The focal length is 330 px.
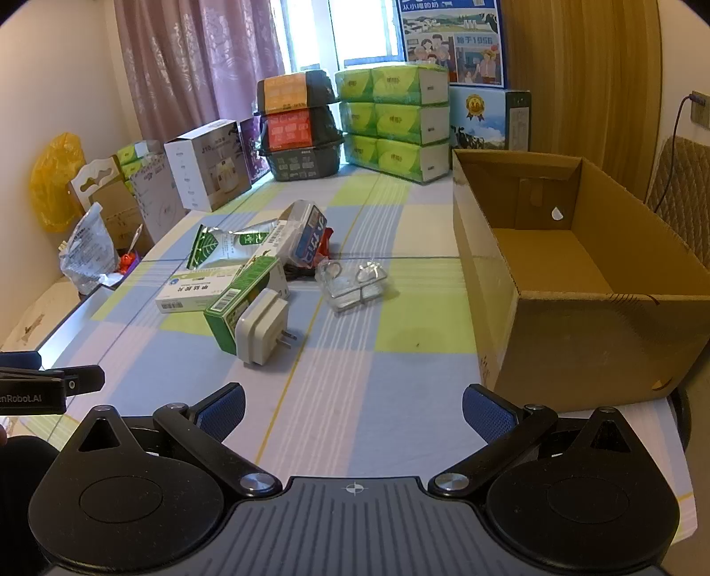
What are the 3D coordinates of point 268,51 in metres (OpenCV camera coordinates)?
(-0.412, -1.227, 1.211)

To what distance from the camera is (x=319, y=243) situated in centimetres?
45.8

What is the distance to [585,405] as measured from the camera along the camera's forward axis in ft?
0.745

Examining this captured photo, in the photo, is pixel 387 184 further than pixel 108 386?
Yes

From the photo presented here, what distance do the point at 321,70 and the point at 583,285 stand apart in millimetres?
660

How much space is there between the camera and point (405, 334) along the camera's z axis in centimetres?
33.9

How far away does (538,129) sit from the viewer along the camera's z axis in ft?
2.135

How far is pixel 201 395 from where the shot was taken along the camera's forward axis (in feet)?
0.998

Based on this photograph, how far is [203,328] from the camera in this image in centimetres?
38.3

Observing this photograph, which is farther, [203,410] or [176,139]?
[176,139]

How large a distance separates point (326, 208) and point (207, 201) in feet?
0.924

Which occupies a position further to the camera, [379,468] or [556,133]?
[556,133]

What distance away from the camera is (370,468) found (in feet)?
0.766

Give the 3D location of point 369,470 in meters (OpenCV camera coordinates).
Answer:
(0.011, 0.125, 0.232)

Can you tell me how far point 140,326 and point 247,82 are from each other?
60.11 inches

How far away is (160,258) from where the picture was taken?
0.553 meters

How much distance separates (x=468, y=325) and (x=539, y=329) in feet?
0.515
